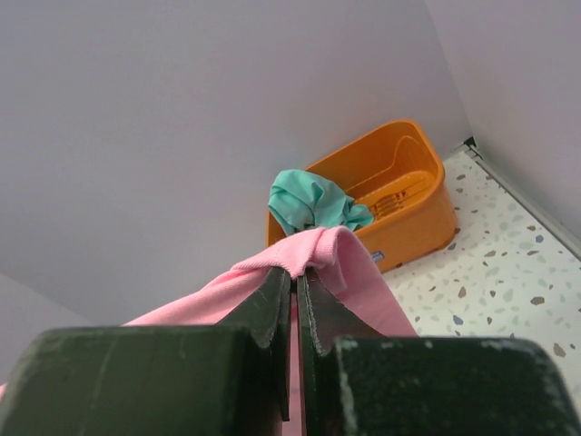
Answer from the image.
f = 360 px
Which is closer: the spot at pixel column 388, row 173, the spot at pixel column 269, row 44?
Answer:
The spot at pixel column 269, row 44.
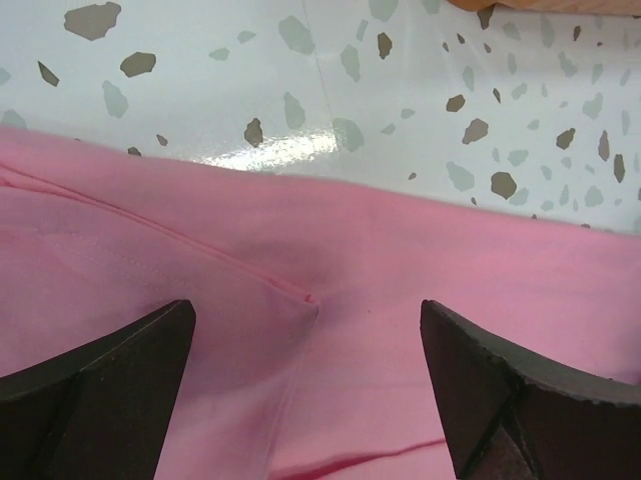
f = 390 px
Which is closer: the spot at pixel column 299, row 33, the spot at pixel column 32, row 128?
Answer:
The spot at pixel column 32, row 128.
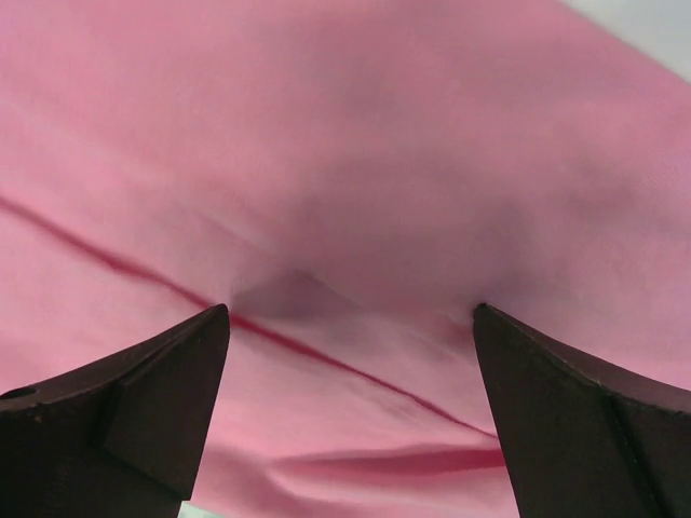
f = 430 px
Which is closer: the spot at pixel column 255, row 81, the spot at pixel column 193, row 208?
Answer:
The spot at pixel column 255, row 81.
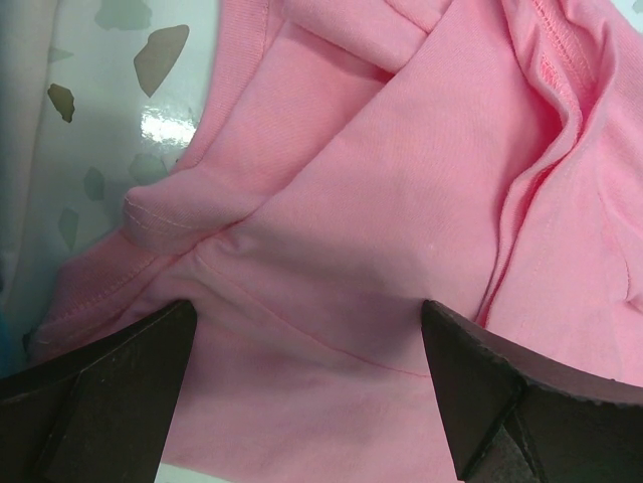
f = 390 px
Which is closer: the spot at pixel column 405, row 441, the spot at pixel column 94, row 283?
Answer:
The spot at pixel column 94, row 283.
